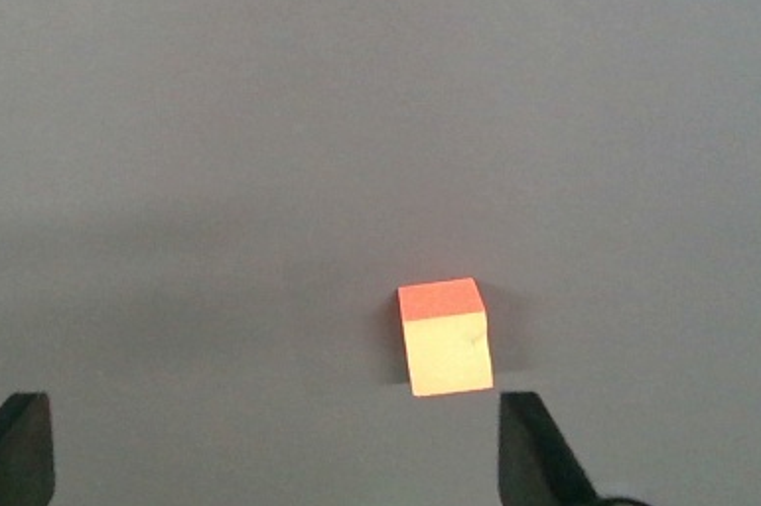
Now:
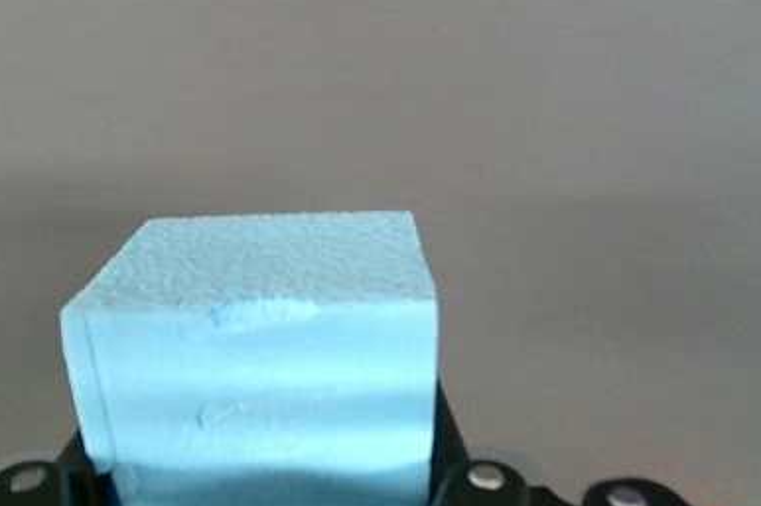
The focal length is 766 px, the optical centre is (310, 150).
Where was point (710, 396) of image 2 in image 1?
[448, 193]
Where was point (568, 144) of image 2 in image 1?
[330, 33]
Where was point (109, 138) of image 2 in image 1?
[40, 57]
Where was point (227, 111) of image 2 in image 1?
[112, 32]
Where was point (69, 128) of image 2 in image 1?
[14, 53]
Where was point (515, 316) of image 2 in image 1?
[313, 150]
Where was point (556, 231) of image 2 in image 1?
[331, 91]
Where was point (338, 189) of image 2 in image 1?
[188, 77]
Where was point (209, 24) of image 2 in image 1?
out of view
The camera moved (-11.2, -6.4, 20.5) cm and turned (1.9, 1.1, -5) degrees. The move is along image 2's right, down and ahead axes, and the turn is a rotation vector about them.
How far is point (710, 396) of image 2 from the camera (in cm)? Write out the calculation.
In image 1: (448, 193)
Lens distortion: small
With the camera's turn undone = (448, 193) rotated by (-1.9, -1.1, 5) degrees = (428, 230)
Parallax in x = 428 − 710 = -282 px
Pixels from centre = 428 − 310 = 118 px
Depth = (focal length × move right − pixels from centre × move ahead) / parallax = (766 × (-11.2) − 118 × 20.5) / (-282) = (-8579.2 − 2419) / (-282) = -10998.2 / (-282) = 39.0 cm
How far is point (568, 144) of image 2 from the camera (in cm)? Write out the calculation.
In image 1: (330, 33)
Lens distortion: small
With the camera's turn undone = (330, 33) rotated by (-1.9, -1.1, 5) degrees = (324, 60)
Parallax in x = 324 − 568 = -244 px
Pixels from centre = 324 − 310 = 14 px
Depth = (focal length × move right − pixels from centre × move ahead) / parallax = (766 × (-11.2) − 14 × 20.5) / (-244) = (-8579.2 − 287) / (-244) = -8866.2 / (-244) = 36.3 cm
